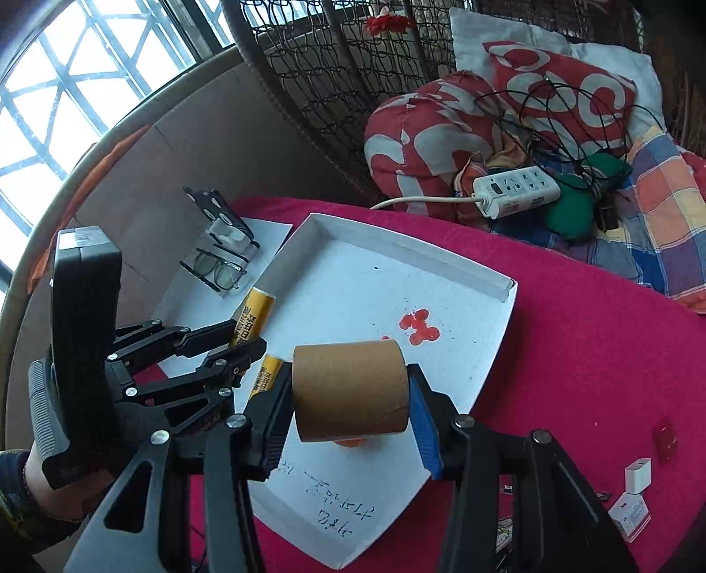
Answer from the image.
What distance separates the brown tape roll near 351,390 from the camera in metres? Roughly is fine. ~0.10 meters
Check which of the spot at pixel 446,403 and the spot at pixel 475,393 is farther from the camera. the spot at pixel 475,393
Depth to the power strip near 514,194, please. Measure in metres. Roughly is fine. ~0.27 meters
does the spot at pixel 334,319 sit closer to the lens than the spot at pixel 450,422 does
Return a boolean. false
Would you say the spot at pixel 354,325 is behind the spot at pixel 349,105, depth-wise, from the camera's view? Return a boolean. false
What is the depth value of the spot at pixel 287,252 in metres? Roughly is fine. ~0.32 meters
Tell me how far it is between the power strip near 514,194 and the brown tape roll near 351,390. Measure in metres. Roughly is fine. ~0.31 meters
